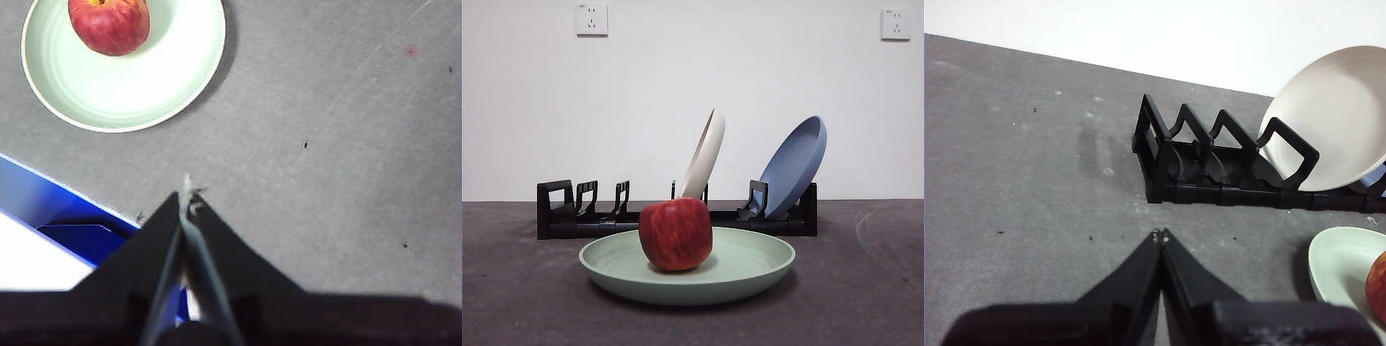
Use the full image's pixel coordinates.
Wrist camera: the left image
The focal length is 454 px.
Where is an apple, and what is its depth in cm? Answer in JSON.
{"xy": [108, 12], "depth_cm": 39.5}
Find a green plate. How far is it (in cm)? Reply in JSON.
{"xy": [159, 68], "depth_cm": 44.4}
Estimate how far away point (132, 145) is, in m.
0.43
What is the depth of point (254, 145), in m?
0.42
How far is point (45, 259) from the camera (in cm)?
40.7
